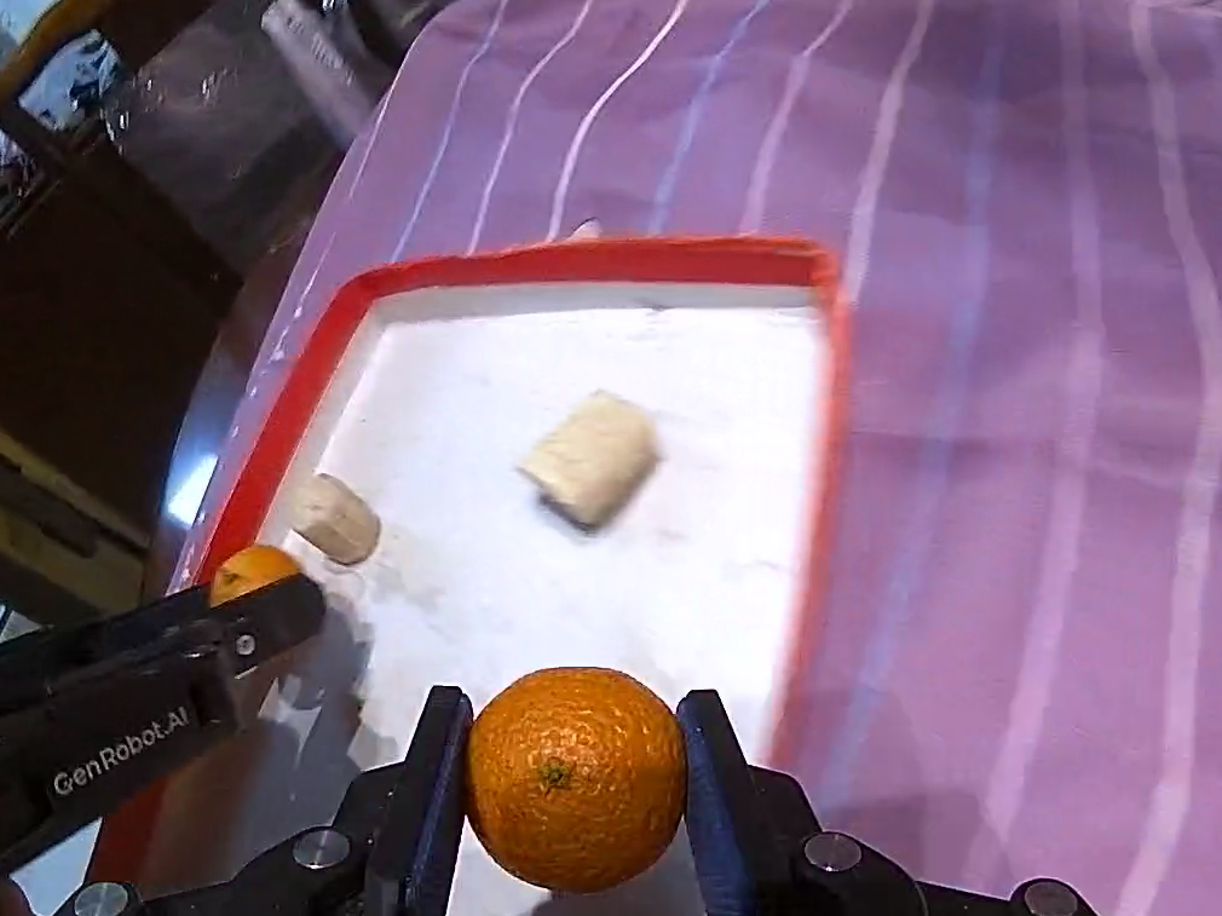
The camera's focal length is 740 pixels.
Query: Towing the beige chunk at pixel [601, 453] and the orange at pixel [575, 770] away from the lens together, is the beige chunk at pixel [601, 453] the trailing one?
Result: no
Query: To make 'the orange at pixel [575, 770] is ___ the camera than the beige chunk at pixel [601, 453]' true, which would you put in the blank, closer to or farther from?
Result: closer to
